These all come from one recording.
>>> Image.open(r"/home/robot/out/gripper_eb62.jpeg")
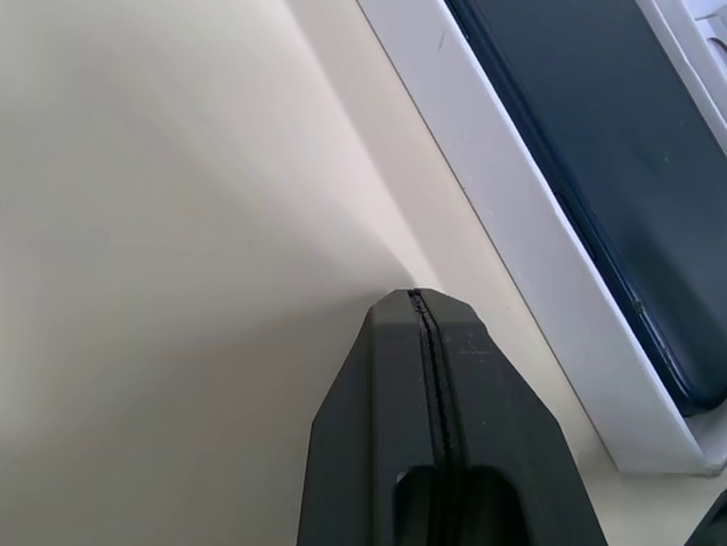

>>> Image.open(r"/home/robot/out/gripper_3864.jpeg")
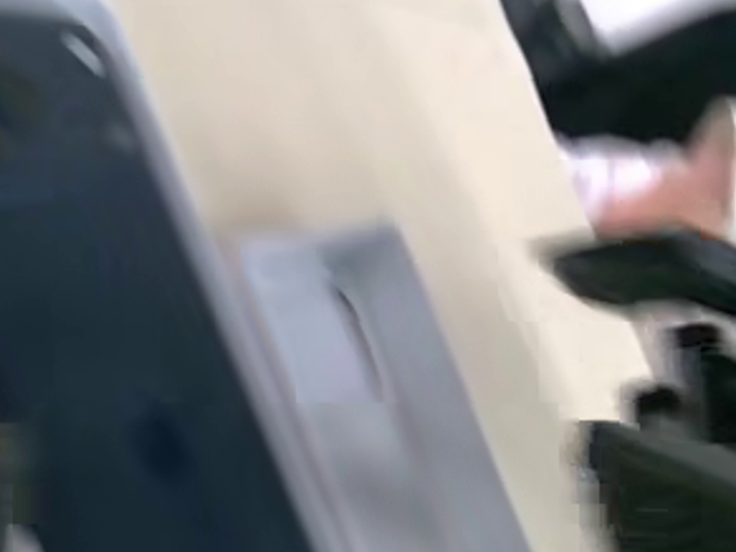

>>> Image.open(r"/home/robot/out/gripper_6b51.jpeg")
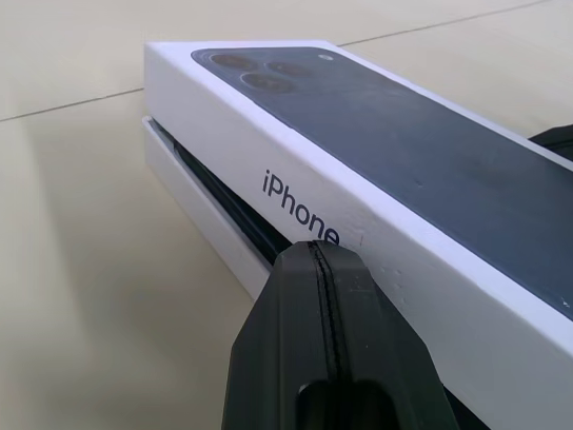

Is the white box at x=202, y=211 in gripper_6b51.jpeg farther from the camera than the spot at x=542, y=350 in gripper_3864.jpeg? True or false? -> false
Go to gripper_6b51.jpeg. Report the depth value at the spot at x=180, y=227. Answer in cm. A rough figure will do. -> about 15 centimetres
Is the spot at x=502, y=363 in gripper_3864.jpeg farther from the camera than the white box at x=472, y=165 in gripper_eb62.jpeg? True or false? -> true
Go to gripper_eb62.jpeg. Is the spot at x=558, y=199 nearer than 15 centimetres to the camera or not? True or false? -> true
